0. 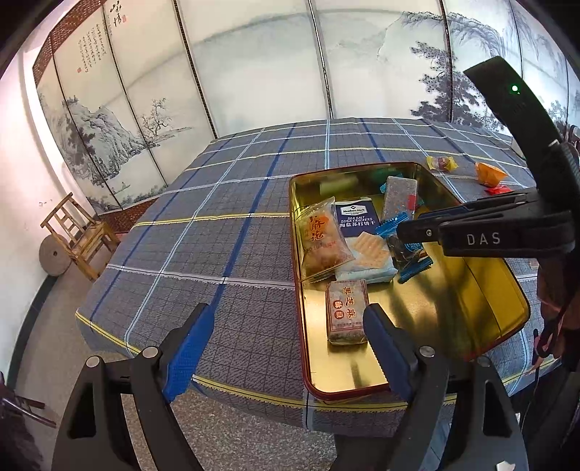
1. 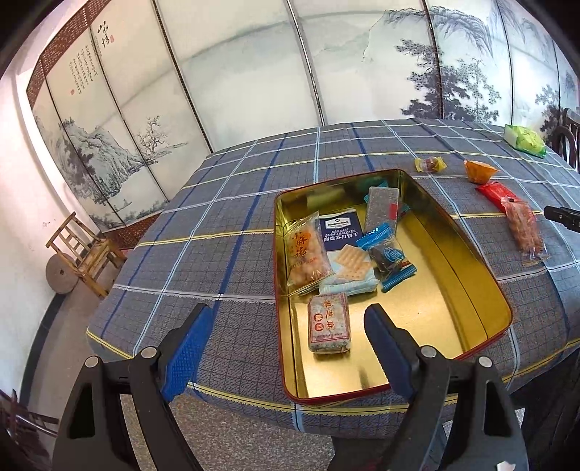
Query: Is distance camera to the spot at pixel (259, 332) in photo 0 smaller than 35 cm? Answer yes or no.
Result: yes
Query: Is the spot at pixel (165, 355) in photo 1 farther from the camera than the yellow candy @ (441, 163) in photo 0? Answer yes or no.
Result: no
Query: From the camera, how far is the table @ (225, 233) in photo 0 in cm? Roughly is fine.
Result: 29
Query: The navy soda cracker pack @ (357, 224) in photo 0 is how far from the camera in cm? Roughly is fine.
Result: 23
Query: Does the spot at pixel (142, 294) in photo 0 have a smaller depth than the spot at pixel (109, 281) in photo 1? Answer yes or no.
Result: yes
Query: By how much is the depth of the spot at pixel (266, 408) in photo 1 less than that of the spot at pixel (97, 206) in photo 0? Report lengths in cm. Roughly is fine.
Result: 115
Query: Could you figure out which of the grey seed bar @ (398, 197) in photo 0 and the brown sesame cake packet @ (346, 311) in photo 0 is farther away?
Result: grey seed bar
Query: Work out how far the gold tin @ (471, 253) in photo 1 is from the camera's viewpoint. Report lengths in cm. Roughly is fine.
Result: 15
